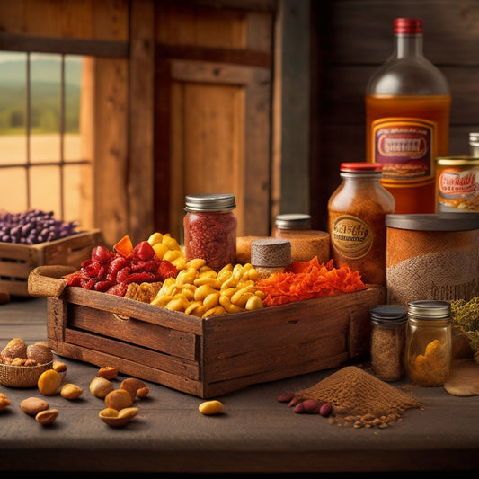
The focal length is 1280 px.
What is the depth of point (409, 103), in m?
1.806
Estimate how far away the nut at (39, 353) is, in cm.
157.8
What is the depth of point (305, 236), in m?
1.732
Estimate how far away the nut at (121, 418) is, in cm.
143.2
